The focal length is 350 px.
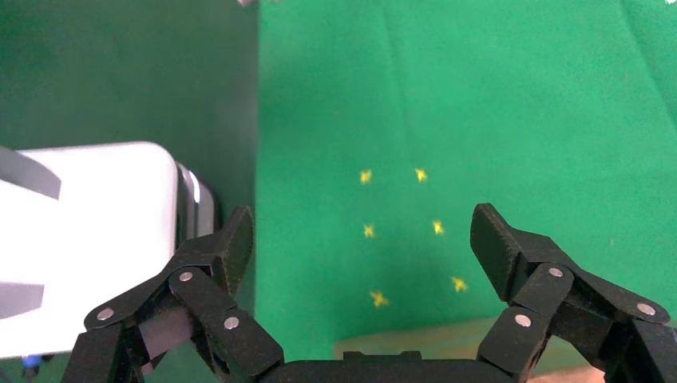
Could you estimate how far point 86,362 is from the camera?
0.077 meters
